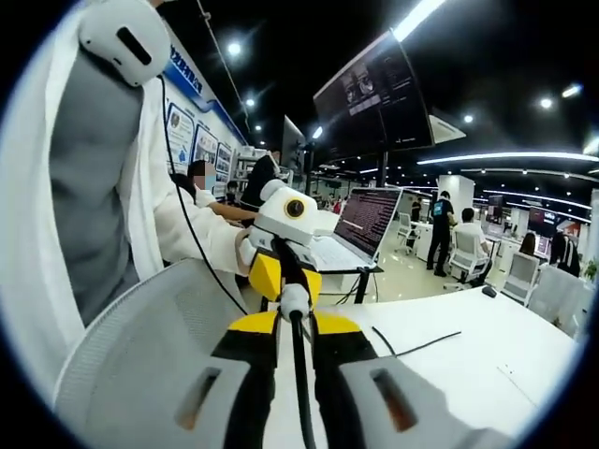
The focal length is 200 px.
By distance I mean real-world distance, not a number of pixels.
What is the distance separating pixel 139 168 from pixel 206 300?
0.730 ft

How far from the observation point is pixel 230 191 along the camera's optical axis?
373.4 cm

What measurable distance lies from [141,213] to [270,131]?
14.503ft

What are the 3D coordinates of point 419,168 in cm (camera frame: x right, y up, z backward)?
(346.4, 166.7, -475.4)

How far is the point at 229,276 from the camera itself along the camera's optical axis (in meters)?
0.348

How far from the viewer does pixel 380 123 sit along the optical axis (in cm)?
50.5

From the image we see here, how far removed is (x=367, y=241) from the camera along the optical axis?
602 mm

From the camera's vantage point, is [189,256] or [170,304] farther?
[189,256]

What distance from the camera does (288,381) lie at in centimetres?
28.5

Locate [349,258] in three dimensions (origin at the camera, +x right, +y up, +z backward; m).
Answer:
(0.157, -0.101, -0.603)

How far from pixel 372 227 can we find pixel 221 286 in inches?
18.92

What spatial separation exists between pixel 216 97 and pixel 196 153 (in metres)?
1.205

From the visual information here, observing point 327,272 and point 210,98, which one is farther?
point 210,98

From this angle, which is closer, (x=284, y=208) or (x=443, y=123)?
(x=284, y=208)

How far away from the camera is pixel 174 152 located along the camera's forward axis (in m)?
1.716

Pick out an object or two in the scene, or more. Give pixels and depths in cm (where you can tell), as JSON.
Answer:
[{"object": "cable", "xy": [300, 375]}, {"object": "gland", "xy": [294, 300], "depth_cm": 12.5}]

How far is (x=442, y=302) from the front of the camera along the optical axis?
587mm

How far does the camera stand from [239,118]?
131.15 inches
